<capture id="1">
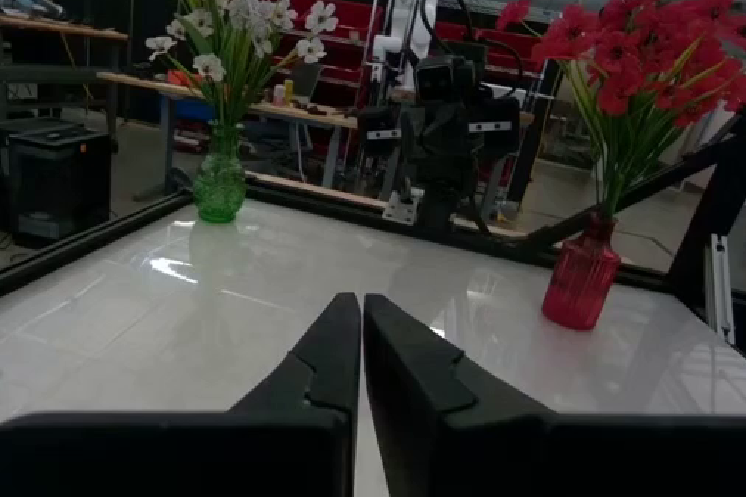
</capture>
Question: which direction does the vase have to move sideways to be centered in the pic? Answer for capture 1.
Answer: left

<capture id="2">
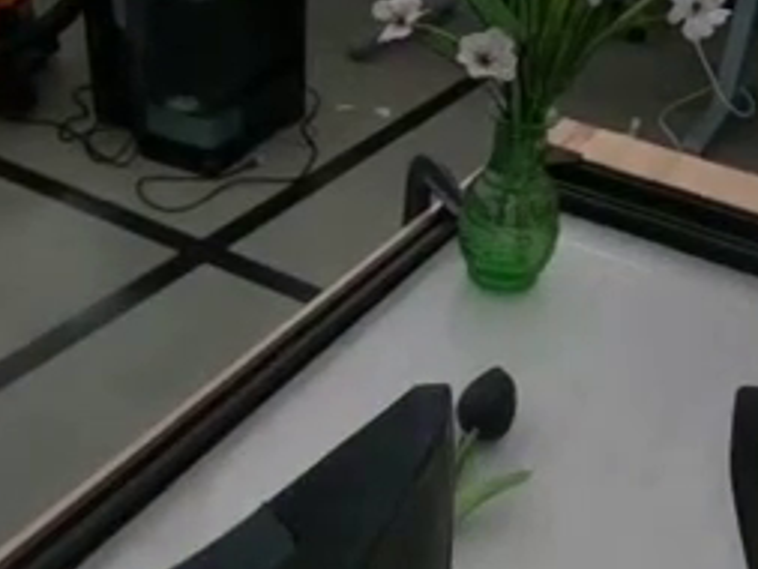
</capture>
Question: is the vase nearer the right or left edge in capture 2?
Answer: right

